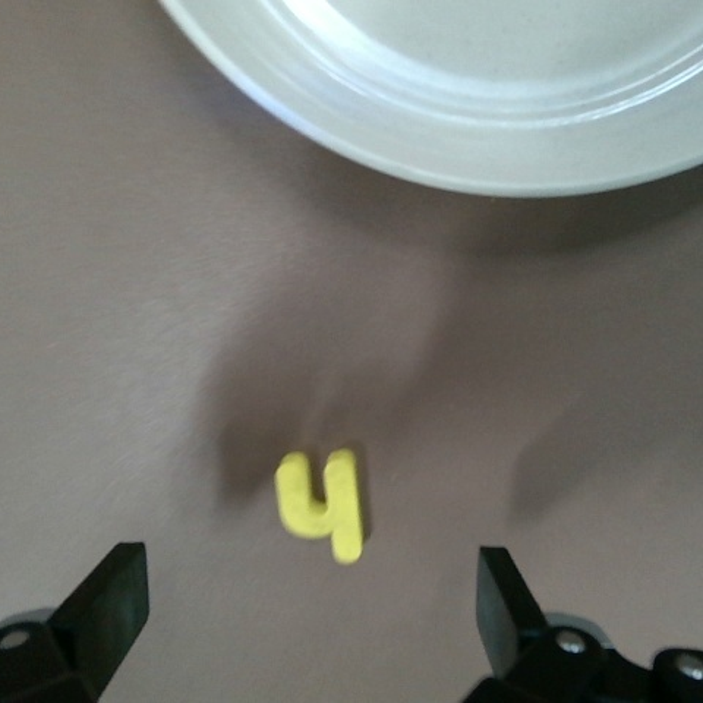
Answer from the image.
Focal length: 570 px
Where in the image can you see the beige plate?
x=498, y=90
